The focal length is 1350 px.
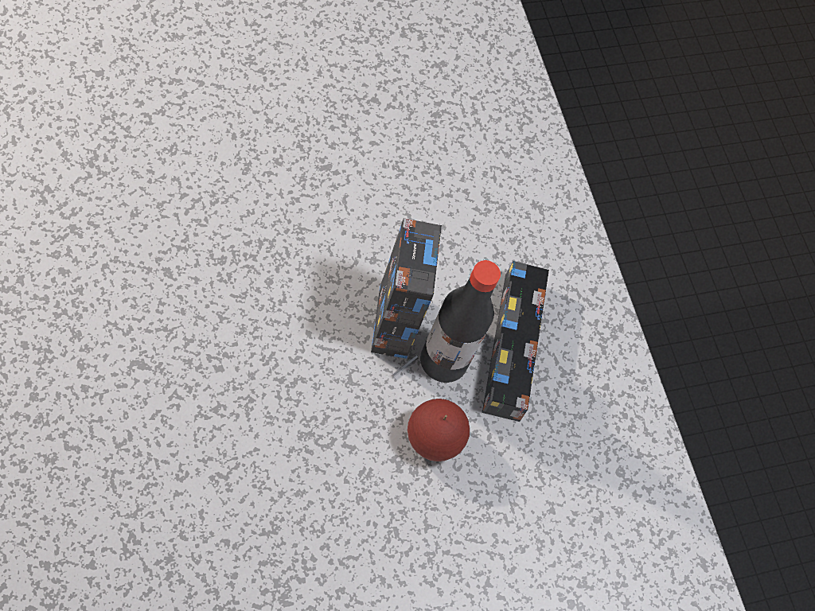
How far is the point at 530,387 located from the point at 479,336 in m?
0.12

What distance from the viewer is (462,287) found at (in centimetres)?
150.1

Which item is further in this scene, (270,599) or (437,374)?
(437,374)

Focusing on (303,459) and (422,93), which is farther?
(422,93)

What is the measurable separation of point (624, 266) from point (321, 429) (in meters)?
1.32

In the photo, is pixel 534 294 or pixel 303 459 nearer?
pixel 303 459

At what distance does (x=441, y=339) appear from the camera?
1551 mm

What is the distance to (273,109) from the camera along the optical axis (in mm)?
1768

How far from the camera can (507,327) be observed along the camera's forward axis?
1638 millimetres

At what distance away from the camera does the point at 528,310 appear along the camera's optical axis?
5.423 feet

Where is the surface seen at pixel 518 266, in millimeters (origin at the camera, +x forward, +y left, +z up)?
(1678, -138, 48)

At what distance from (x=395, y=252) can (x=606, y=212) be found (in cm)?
135.0

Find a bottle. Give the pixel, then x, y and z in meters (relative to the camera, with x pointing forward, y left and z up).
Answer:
[461, 325], at (1.506, -0.060, -0.023)

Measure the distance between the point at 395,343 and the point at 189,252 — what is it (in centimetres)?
27.9

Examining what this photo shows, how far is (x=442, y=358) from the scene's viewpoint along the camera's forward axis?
5.188 ft

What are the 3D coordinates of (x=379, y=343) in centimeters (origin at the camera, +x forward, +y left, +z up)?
(161.0, 3.4, -4.5)

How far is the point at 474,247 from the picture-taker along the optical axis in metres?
1.73

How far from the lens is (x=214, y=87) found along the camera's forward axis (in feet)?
5.79
